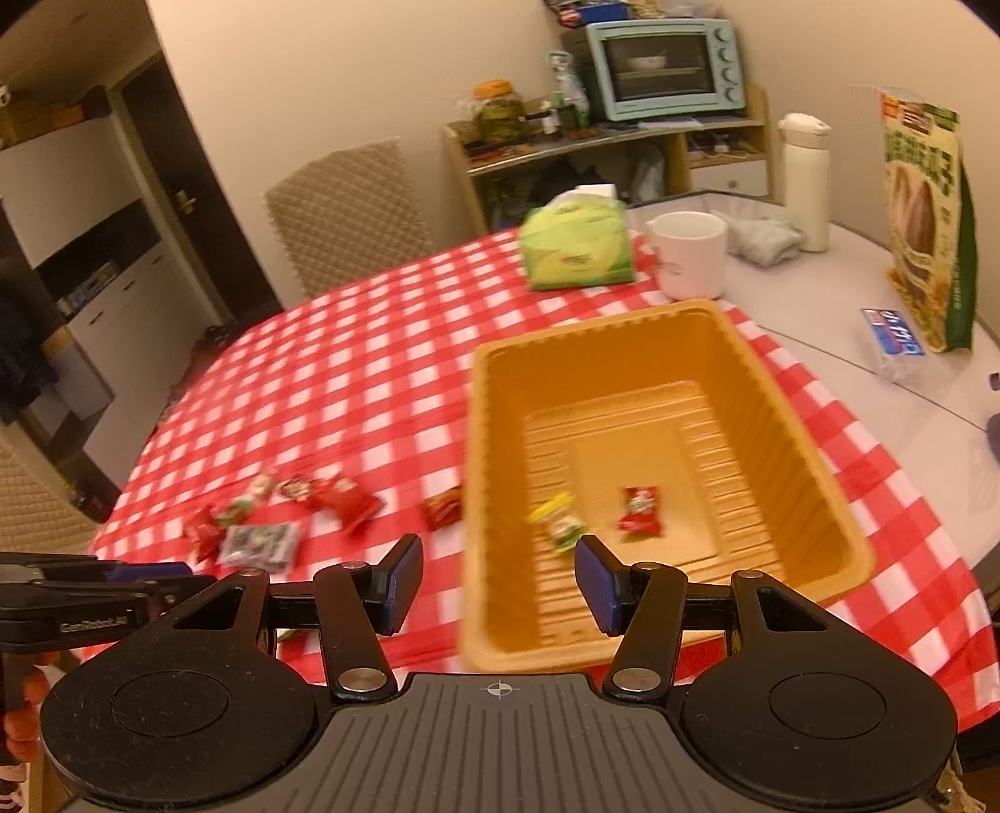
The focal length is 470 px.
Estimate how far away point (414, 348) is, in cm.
55.3
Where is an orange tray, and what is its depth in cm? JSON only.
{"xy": [654, 396], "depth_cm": 38.8}
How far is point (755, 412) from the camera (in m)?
0.288
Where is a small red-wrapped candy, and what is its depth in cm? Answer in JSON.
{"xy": [640, 518], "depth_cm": 29.5}
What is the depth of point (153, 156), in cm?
210.4
